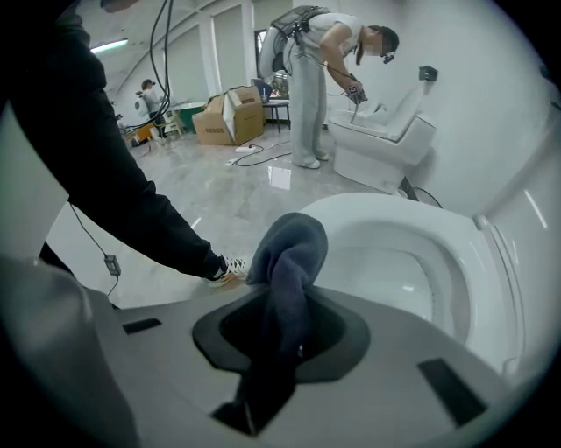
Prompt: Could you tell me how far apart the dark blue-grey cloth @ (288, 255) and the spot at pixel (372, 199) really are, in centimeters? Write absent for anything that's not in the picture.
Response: 16.9 cm.

